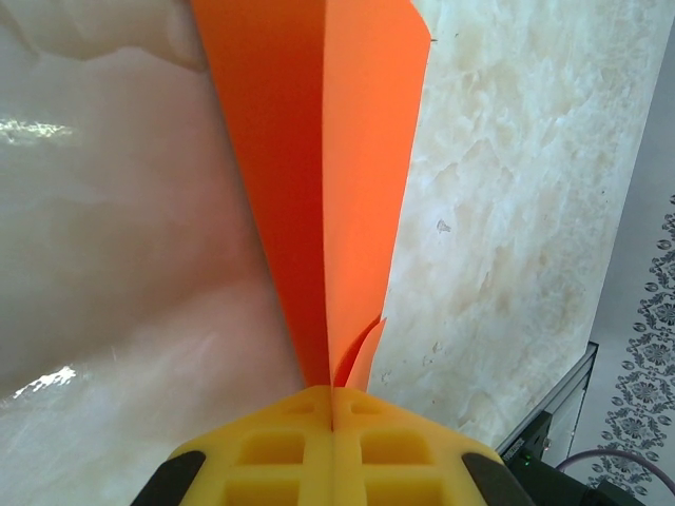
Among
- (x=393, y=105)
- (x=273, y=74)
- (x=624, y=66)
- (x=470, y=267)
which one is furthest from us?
(x=624, y=66)

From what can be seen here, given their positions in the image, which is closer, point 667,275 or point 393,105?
point 393,105

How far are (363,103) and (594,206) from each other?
1.240ft

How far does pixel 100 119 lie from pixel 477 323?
23.9 cm

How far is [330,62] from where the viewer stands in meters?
0.108

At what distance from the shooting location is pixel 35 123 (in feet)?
0.266

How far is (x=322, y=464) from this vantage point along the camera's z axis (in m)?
0.060

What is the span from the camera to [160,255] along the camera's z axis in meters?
0.106

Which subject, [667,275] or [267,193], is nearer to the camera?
[267,193]

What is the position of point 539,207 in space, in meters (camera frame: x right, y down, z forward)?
(0.149, -0.035, 0.294)

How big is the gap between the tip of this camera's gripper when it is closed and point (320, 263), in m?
0.043

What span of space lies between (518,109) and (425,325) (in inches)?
5.24

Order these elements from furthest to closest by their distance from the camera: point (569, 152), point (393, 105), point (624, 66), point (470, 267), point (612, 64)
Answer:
point (624, 66), point (612, 64), point (569, 152), point (470, 267), point (393, 105)

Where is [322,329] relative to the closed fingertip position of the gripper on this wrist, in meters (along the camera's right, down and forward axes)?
(-0.003, -0.012, 0.036)

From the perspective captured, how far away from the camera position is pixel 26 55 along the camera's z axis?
0.078 m

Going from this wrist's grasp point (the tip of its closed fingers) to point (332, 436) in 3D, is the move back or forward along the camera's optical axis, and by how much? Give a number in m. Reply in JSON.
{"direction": "back", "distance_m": 0.026}

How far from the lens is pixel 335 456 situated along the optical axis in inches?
2.44

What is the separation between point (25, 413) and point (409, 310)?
0.502ft

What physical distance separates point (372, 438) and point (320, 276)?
5.9 centimetres

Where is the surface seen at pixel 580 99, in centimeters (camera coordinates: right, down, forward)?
(18.5, -11.6, 30.3)

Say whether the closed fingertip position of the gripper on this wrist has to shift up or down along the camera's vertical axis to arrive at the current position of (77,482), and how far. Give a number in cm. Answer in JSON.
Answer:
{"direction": "down", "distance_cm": 2.3}

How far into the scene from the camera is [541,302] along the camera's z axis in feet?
1.165

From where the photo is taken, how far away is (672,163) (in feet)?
1.672

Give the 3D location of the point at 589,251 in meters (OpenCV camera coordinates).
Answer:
(0.273, -0.006, 0.434)

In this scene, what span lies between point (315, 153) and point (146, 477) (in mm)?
104

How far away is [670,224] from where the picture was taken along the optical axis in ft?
1.726

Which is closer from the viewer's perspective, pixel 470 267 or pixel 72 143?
pixel 72 143
